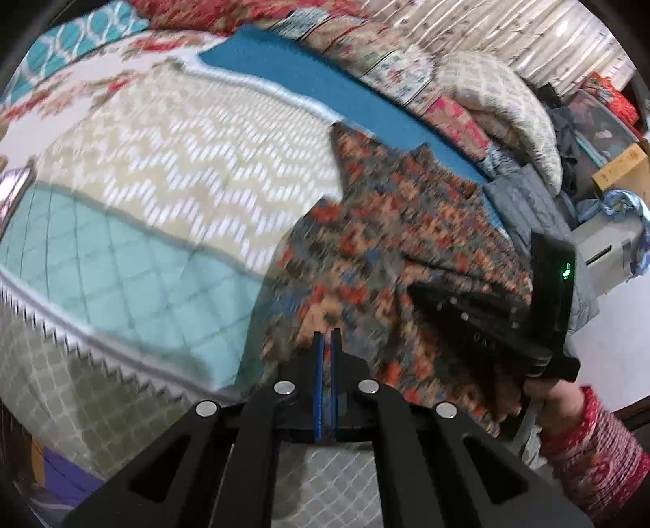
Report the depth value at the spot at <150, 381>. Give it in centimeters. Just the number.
9.8
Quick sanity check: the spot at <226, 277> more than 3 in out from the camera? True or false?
true
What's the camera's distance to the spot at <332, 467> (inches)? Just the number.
4.9
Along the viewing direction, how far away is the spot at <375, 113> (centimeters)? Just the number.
42.9
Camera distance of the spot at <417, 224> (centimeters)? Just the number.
27.1
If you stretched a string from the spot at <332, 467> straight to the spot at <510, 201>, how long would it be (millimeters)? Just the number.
700
